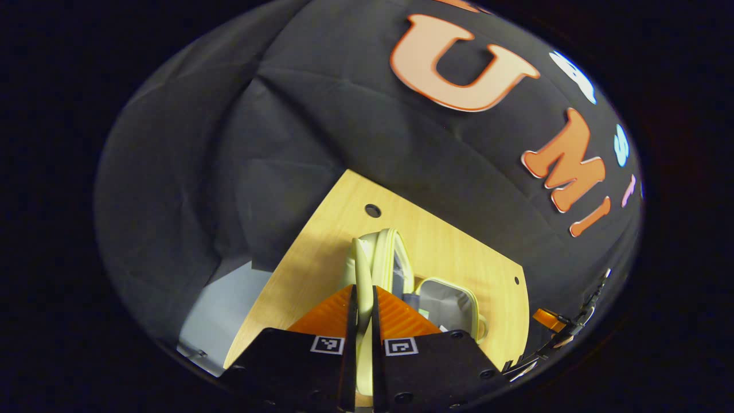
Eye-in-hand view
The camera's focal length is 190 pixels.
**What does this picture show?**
A wide-angle view past a black and orange gripper shows a pale yellow zip-edged pouch or case on a light wooden table, with black cloth and large colourful letters behind it.

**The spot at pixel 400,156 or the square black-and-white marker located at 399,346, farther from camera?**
The spot at pixel 400,156

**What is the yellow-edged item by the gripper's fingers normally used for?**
It looks like a zipped pouch or case, which is used for holding and carrying small things.

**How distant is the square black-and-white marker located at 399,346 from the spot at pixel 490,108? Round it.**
Around 52 centimetres

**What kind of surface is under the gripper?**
A light wooden tabletop.

